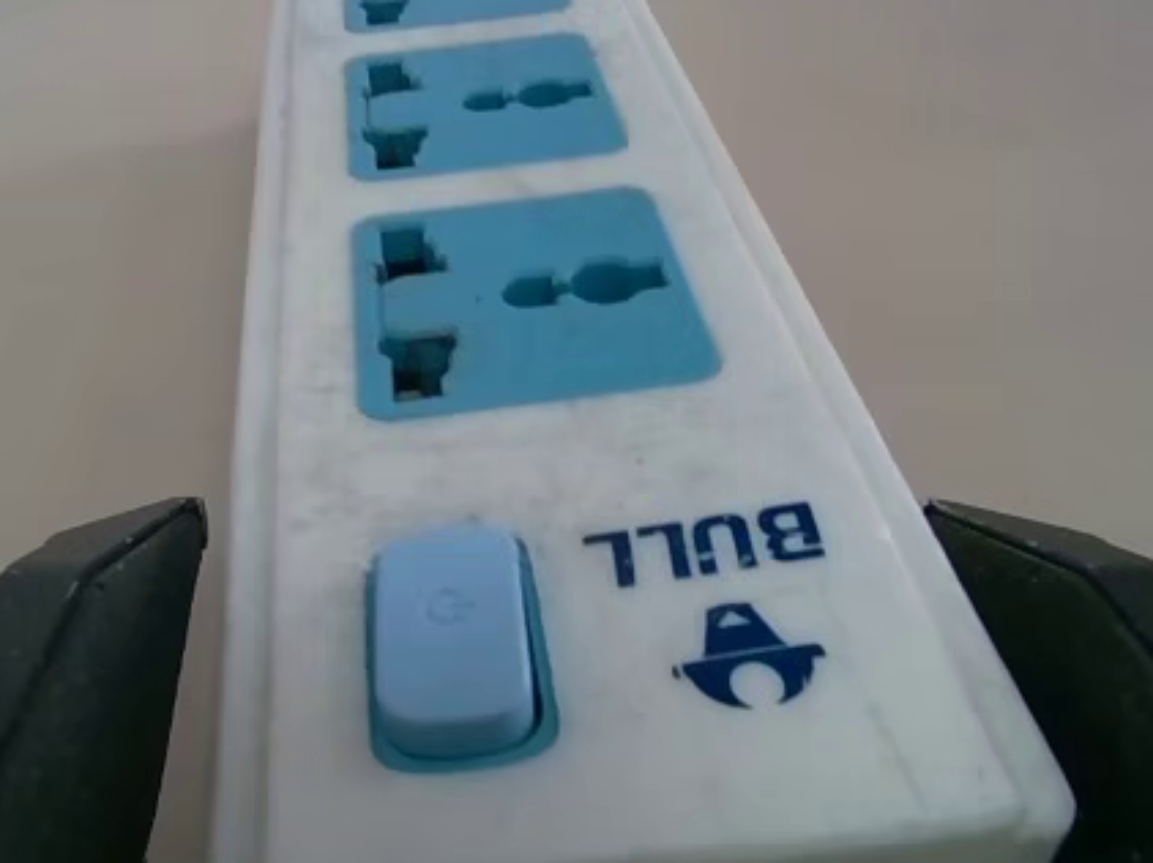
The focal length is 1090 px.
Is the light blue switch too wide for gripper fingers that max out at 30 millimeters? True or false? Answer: False
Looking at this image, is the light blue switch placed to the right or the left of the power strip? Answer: Left
